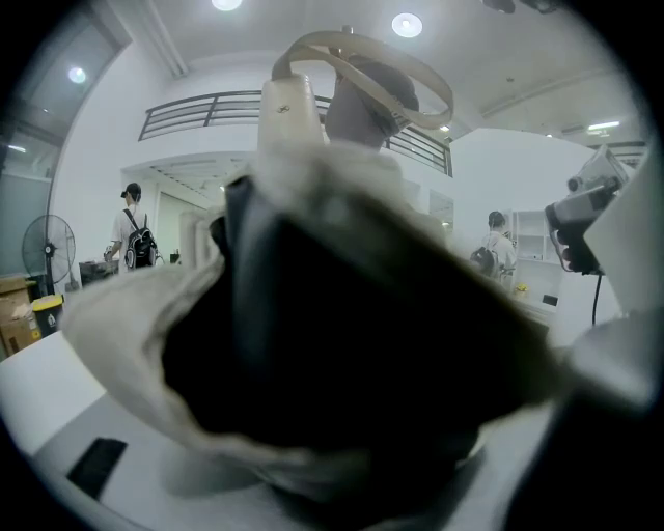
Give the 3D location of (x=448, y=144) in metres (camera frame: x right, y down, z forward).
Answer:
(2.701, -2.756, 2.486)

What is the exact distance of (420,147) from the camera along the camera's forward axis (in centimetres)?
239.1

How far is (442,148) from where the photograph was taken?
2504 mm

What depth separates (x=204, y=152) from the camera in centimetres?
151.7

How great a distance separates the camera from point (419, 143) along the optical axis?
2.376m

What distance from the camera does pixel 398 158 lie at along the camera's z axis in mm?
2136

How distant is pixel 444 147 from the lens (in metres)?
2.511

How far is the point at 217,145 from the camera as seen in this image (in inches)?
60.35

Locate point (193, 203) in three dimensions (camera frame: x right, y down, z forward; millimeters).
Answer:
(-4208, -1929, 3744)

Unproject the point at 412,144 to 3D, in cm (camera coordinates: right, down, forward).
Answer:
(159.0, -233.3, 234.4)

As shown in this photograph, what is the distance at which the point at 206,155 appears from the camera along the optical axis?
5.191 feet

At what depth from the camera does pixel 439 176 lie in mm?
2363
